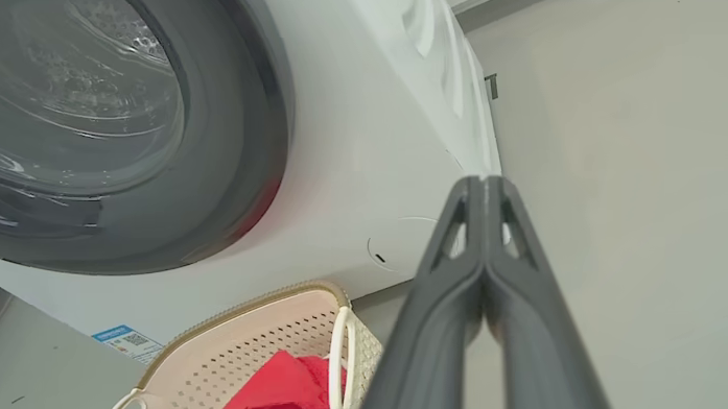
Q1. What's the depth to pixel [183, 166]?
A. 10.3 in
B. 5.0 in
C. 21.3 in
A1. C

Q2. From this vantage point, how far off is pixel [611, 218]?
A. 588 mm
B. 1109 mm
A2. A

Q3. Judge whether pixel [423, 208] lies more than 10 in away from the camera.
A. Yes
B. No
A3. A

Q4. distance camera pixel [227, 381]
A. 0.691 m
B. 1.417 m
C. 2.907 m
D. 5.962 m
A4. A

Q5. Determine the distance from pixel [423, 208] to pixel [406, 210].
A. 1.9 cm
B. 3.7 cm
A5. A

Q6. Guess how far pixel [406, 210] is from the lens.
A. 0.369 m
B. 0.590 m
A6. B

